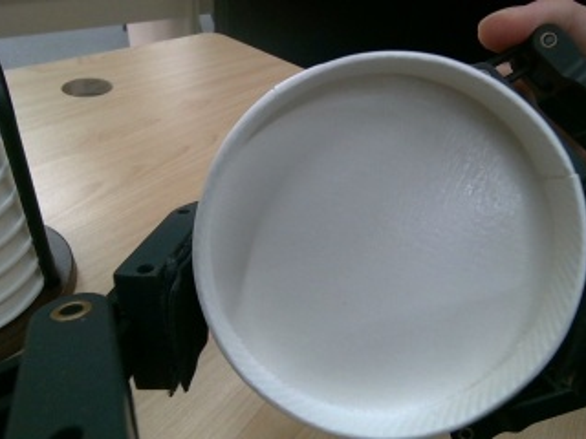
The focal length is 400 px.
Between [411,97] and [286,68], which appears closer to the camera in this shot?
[411,97]

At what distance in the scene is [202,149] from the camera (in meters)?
0.367

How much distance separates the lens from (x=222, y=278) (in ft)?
0.266

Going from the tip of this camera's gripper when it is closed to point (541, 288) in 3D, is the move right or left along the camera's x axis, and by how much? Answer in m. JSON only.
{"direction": "right", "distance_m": 0.033}

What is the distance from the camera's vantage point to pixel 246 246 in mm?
82

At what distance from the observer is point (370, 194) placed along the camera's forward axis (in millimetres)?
81

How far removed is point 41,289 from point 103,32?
257.5 cm

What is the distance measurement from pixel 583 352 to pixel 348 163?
59 mm

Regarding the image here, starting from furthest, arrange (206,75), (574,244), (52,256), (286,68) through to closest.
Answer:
(286,68) → (206,75) → (52,256) → (574,244)

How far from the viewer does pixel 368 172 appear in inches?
3.16

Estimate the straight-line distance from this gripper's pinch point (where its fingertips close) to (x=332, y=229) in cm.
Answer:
3.3

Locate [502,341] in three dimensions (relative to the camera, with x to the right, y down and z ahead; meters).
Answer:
(0.042, 0.024, 0.076)

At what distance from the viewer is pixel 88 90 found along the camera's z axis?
17.08 inches

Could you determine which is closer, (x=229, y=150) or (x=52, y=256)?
(x=229, y=150)

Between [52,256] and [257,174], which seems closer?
[257,174]

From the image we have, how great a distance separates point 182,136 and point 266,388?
34.0 centimetres

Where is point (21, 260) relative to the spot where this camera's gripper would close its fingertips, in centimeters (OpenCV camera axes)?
(-15.0, 1.3, 9.0)

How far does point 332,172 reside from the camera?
0.081 metres

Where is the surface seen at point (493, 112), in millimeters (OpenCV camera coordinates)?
(40, -21, 76)

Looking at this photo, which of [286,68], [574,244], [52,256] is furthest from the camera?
[286,68]

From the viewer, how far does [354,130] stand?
79 millimetres

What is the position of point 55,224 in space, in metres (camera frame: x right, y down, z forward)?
(-0.160, 0.003, 0.277)

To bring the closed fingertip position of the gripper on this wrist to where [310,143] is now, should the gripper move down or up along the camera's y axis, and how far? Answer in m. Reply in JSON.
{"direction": "up", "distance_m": 0.023}

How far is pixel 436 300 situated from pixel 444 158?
29mm

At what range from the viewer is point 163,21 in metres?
1.938
